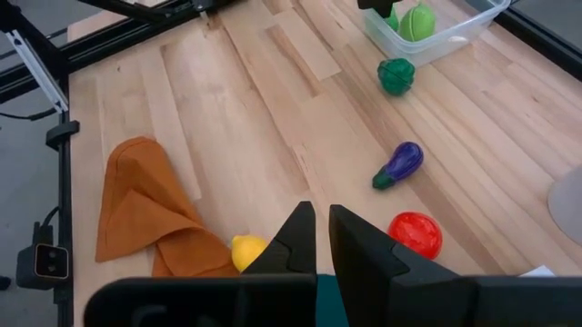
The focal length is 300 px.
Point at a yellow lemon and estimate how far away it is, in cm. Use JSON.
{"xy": [249, 245], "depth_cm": 32.9}
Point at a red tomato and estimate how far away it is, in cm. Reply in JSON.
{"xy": [413, 230], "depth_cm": 30.4}
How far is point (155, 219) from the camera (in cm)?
37.8
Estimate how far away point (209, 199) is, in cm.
40.9
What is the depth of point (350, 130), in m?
0.422
